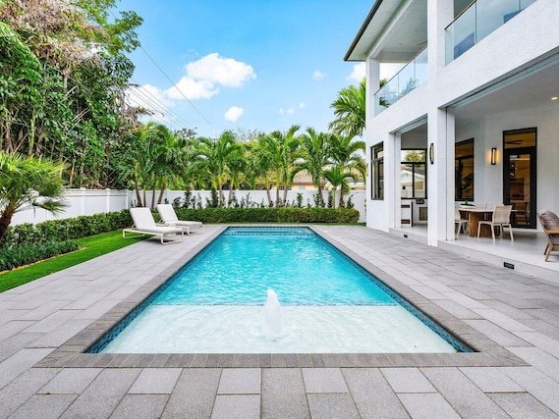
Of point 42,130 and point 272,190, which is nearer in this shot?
point 42,130

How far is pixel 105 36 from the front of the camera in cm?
1333

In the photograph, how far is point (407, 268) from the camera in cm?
644

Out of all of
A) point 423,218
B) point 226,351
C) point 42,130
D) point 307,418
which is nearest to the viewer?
point 307,418

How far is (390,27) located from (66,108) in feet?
36.5

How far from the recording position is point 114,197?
14.6 m

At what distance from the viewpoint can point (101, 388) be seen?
241 cm

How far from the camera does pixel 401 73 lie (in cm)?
1086

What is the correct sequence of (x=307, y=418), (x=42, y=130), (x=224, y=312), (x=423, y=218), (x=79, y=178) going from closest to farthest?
(x=307, y=418)
(x=224, y=312)
(x=42, y=130)
(x=79, y=178)
(x=423, y=218)

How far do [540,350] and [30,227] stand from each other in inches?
398

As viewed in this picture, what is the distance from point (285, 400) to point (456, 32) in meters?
9.05

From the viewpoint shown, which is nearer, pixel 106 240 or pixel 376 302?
pixel 376 302

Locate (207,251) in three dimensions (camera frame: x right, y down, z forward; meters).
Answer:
(-2.09, 1.23, 9.52)

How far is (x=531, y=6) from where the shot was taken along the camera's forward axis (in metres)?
5.61

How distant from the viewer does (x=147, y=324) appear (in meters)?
4.13

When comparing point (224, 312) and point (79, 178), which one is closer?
point (224, 312)

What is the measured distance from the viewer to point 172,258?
752 cm

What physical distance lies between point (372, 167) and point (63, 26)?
12501mm

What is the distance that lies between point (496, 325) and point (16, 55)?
11.7 meters

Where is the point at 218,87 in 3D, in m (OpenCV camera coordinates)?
(-7.85, -15.65, 42.12)

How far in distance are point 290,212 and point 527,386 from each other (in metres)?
14.4

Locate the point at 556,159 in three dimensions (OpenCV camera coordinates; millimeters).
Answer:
(8002, -1448, 9792)

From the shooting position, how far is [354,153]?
17037 millimetres
